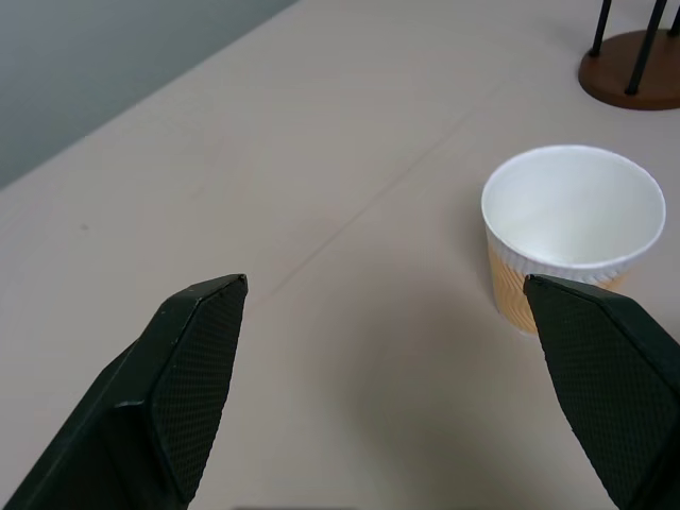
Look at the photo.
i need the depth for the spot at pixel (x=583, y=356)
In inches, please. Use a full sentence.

From the viewpoint of this photo, the spot at pixel (x=583, y=356) is 3.1 inches away.

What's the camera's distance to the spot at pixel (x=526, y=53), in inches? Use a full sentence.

The camera sees the spot at pixel (x=526, y=53) at a depth of 15.6 inches.

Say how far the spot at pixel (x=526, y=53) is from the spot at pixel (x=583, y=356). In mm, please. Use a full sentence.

The vector from the spot at pixel (x=526, y=53) to the spot at pixel (x=583, y=356) has a length of 405 millimetres.

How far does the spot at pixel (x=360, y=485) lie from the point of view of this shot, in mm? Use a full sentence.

The camera is separated from the spot at pixel (x=360, y=485) by 211 millimetres.

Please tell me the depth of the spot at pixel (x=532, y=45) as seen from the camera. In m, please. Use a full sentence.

The estimated depth of the spot at pixel (x=532, y=45) from the camera is 0.403 metres.

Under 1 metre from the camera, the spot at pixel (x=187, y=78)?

yes

